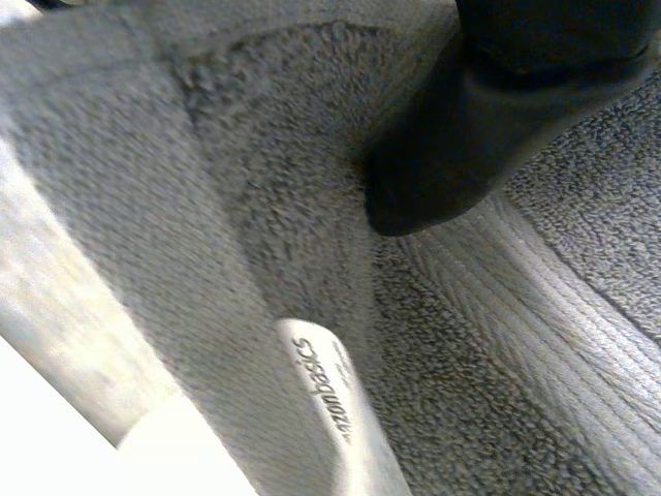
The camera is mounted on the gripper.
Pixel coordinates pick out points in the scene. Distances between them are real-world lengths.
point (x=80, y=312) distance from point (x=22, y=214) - 5.4 inches
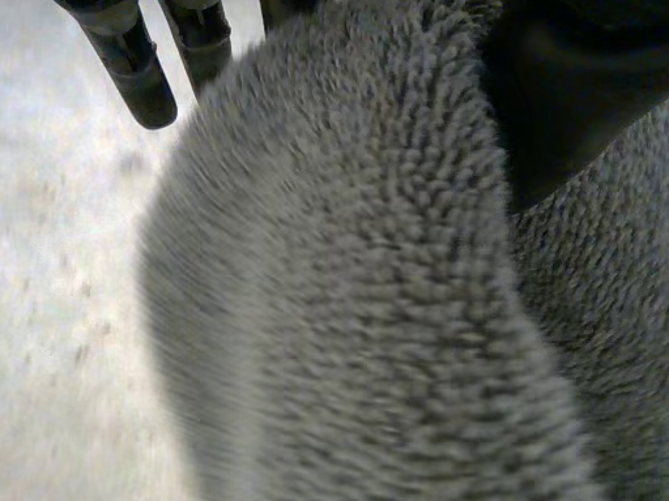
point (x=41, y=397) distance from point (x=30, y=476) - 3.0 inches
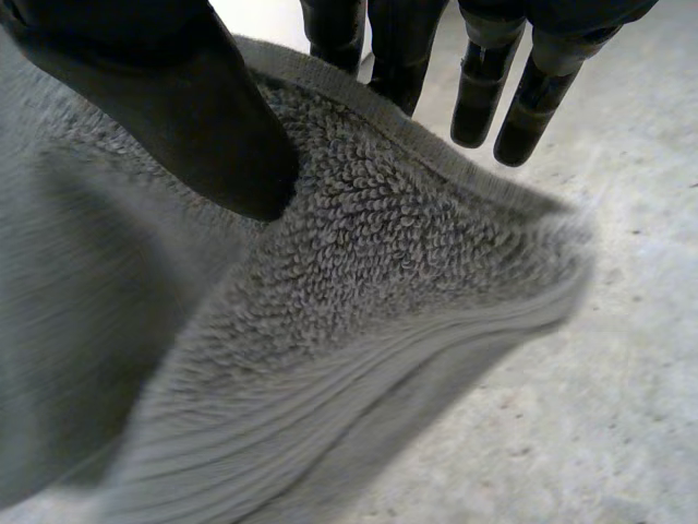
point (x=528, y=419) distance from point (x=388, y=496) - 8.1 inches
